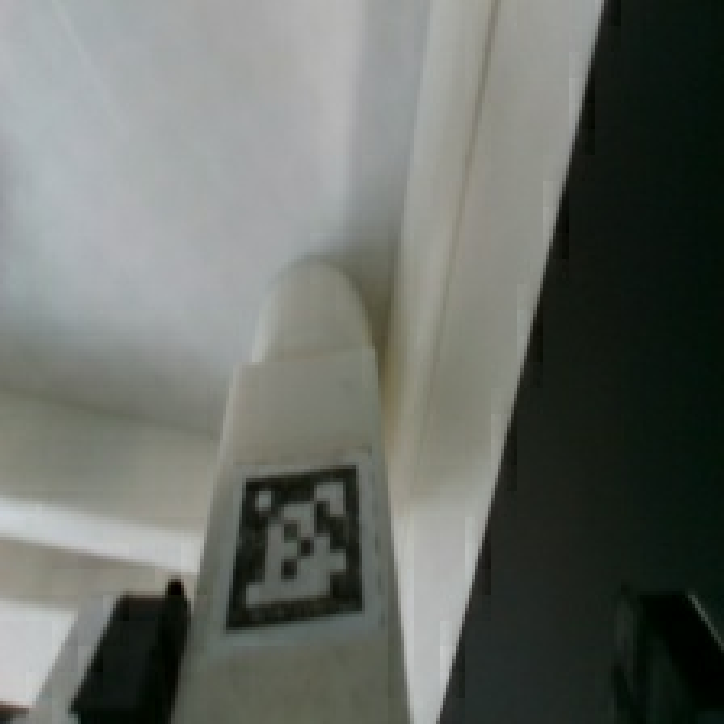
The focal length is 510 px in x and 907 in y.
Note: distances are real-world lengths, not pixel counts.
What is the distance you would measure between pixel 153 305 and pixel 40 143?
0.107 feet

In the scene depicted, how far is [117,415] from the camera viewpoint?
141 millimetres

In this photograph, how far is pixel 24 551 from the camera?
0.417 ft

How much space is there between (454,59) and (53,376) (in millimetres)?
112

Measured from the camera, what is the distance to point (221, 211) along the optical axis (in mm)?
129

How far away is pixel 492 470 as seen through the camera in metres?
0.127

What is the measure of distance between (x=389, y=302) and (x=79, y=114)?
0.080 meters

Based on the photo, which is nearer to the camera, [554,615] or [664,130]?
[664,130]

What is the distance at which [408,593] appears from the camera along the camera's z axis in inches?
5.33

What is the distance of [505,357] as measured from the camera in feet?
0.388

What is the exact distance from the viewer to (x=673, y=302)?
153 mm

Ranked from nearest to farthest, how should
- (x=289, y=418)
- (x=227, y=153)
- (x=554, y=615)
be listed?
(x=289, y=418), (x=227, y=153), (x=554, y=615)

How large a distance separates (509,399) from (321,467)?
0.052m

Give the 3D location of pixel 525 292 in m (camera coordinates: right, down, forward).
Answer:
(0.035, -0.008, 0.114)

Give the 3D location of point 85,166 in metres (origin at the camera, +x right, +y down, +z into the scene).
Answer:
(-0.068, -0.026, 0.123)

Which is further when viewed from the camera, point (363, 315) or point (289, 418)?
point (363, 315)

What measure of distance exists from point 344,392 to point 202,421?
5.9 cm

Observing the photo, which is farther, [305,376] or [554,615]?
[554,615]

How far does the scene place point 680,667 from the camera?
0.244ft

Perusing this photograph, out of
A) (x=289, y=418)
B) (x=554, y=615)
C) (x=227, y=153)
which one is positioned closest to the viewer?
(x=289, y=418)

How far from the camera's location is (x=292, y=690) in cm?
6.9

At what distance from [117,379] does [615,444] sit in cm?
15.0

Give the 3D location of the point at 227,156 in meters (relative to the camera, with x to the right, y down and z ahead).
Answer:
(-0.034, -0.028, 0.126)
